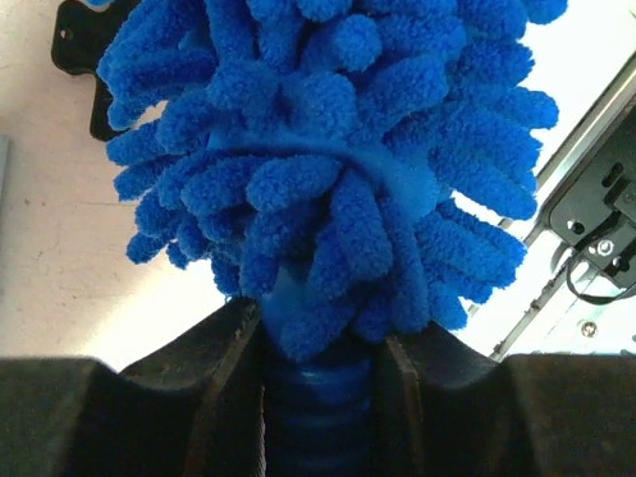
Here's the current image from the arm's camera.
Find the distance between the surface at x=476, y=7 and the camera.
Around 3.5 inches.
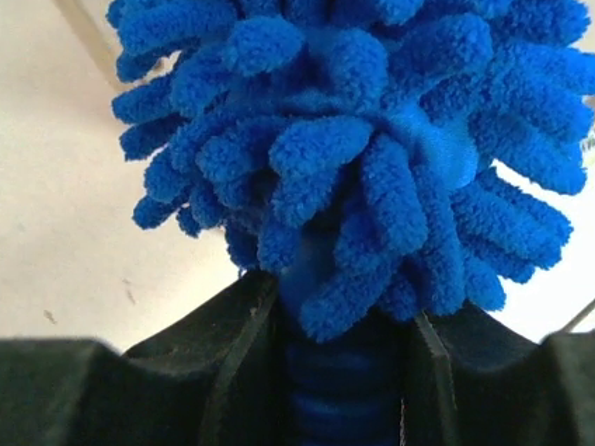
Find the distance between the surface at x=296, y=87 and the camera.
Around 3.6 inches.
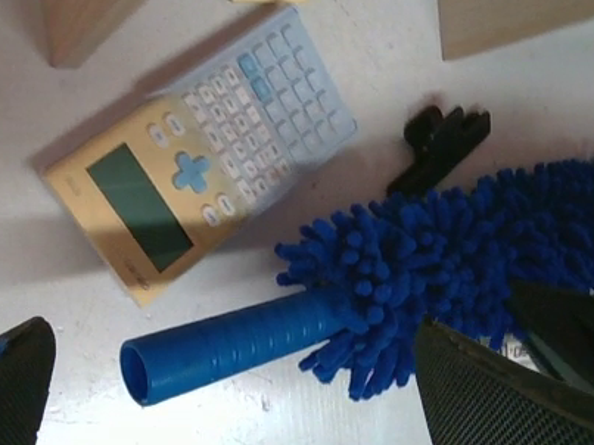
Find the distance between the surface at x=554, y=152 and the camera.
Around 18.5 inches.
